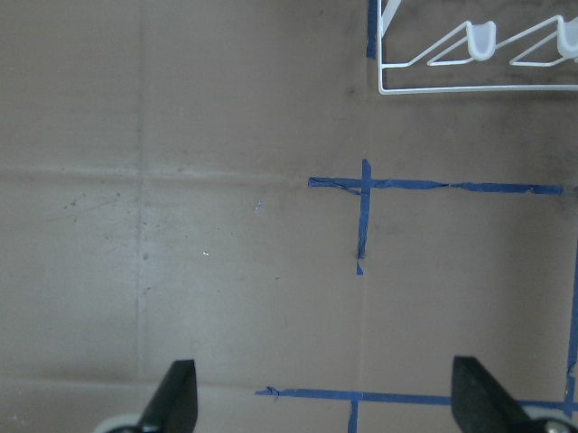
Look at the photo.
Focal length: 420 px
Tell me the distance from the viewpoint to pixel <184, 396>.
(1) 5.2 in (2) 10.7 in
(1)
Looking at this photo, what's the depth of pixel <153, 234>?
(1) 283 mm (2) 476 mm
(2)
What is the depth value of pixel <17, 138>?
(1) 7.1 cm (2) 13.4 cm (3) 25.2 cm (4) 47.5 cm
(4)
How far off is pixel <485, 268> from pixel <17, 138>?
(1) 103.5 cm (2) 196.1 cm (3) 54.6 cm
(3)
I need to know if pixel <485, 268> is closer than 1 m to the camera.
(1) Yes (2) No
(1)
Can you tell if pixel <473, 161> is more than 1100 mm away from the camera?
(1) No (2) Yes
(1)
